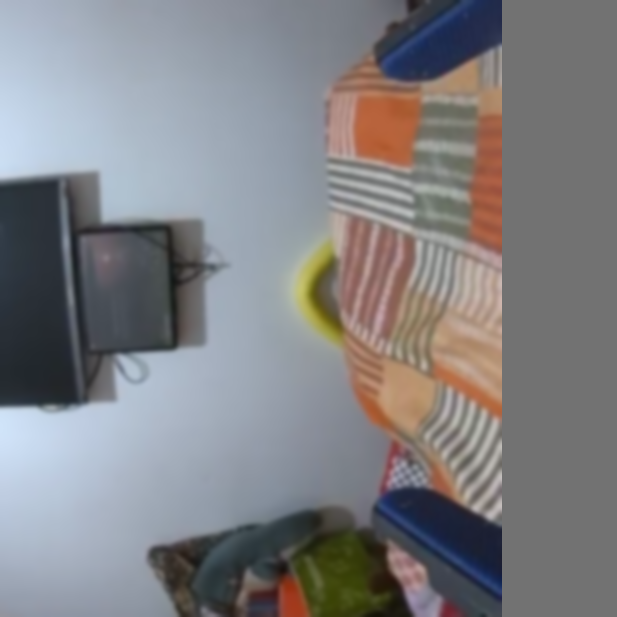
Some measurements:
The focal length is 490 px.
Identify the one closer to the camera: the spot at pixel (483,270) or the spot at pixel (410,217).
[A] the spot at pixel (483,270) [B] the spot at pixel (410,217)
[A] the spot at pixel (483,270)

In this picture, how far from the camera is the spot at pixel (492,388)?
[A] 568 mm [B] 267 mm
[A] 568 mm

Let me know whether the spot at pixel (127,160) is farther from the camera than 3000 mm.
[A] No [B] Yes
[A] No

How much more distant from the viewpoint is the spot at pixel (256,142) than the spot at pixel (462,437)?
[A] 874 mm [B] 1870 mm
[A] 874 mm

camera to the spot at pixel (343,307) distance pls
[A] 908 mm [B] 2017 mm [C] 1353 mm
[A] 908 mm

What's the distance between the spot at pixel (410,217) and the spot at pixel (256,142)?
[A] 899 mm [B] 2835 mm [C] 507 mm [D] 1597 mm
[A] 899 mm

